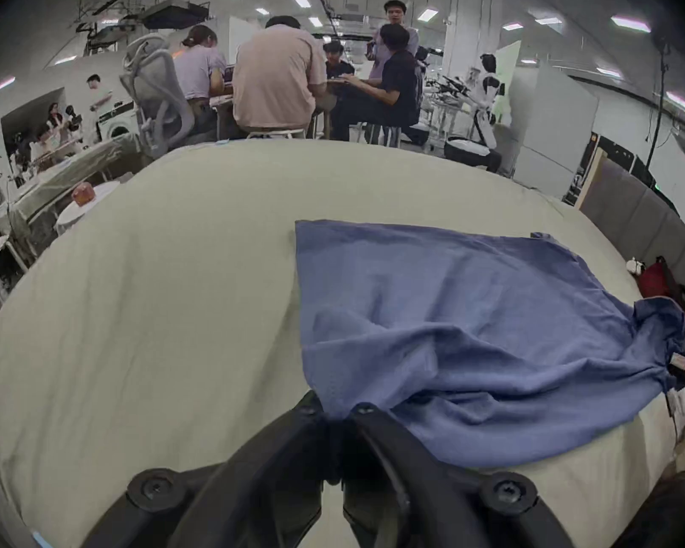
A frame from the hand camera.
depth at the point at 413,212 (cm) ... 43
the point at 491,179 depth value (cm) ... 76
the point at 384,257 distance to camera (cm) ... 28
